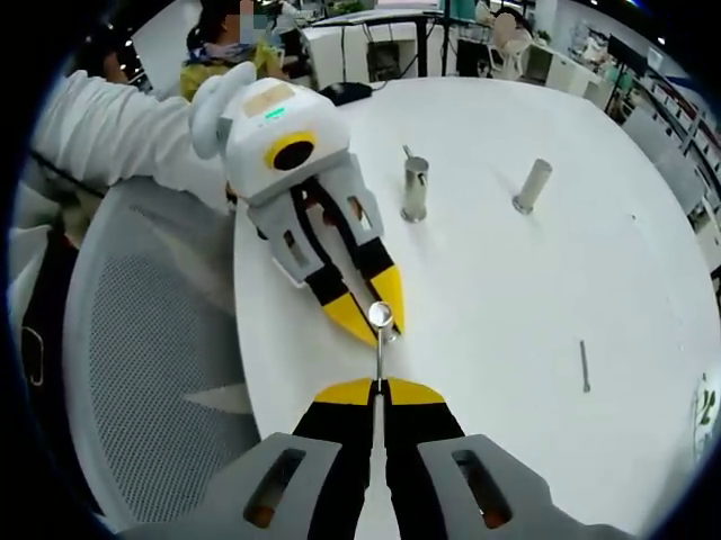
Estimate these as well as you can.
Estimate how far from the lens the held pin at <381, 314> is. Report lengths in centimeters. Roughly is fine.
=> 12cm
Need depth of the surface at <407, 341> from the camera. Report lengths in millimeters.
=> 177mm
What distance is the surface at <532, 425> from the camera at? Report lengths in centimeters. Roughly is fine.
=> 13cm
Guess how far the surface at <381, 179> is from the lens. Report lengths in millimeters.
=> 252mm
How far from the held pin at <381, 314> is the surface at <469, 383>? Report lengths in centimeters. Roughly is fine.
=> 10cm
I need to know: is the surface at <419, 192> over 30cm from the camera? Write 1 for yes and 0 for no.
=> 0
